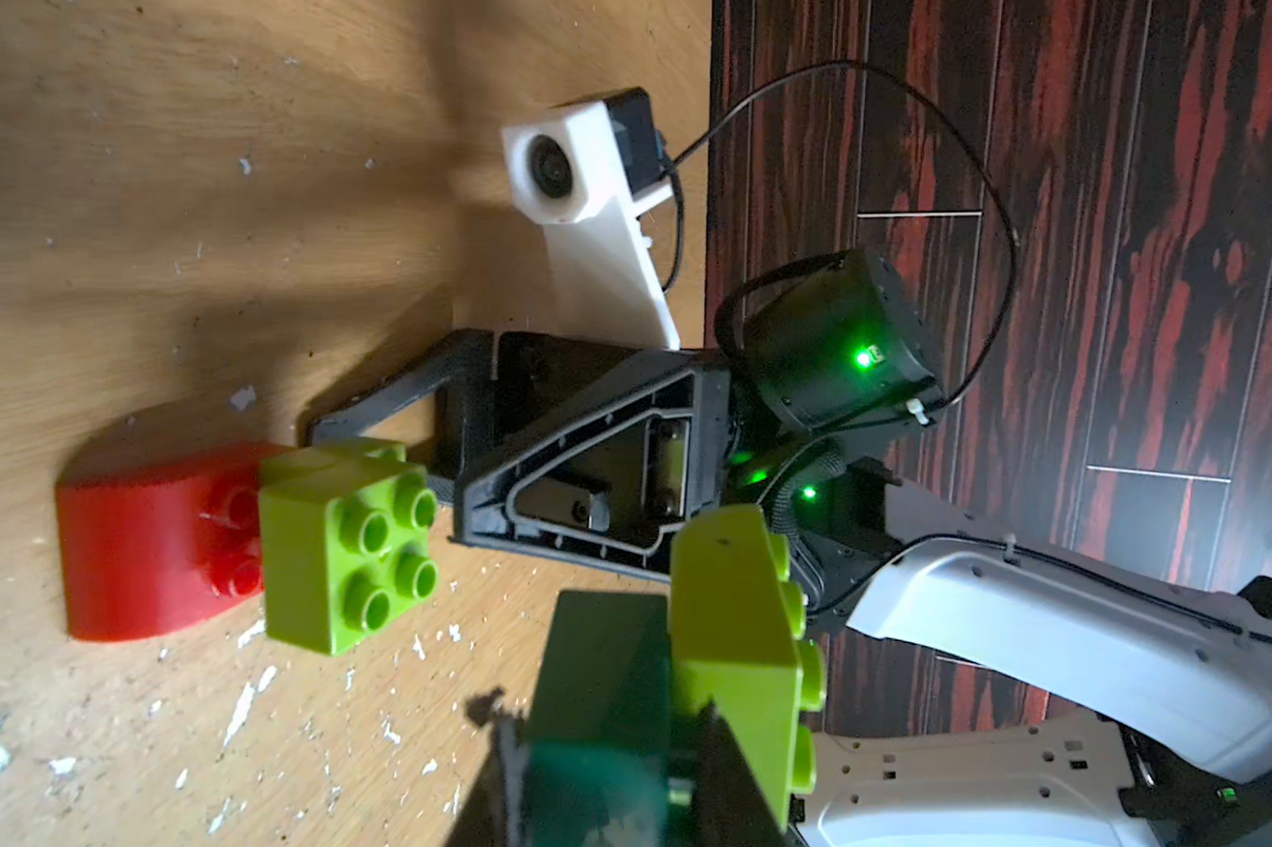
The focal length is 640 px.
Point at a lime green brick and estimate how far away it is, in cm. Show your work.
Location: (346, 500)
Endpoints: (262, 551), (428, 542)
Size in the image = √((428 − 262)² + (551 − 542)²) = 166 px
Actual size ≈ 3.6 cm
Distance from the camera = focal length × actual size / size in the image = 640 × 3.6 / 166 = 13.9 cm
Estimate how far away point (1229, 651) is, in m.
0.28
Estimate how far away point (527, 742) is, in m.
0.09
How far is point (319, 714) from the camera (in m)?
0.21
